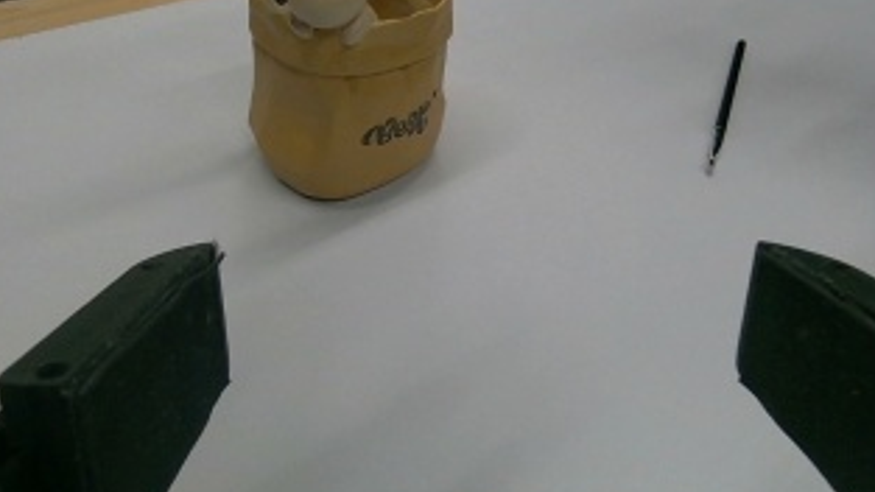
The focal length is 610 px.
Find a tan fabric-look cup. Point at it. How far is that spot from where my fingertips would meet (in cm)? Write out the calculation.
Where the fingertips would meet: pixel (471, 278), depth ≈ 11.4 cm
Tan fabric-look cup: pixel (348, 102), depth ≈ 22.5 cm
Ahead = object depth - fingertip depth = 22.5 - 11.4 = 11.1 cm
Right of the fingertips ≈ -3.6 cm
Down from the fingertips ≈ -5.8 cm
Straight-line distance = √(ahead² + right² + down²) = √(11.1² + (-3.6)² + (-5.8)²) = 13.0 cm
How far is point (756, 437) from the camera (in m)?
0.196
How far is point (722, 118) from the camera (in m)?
0.321
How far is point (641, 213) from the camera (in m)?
0.268
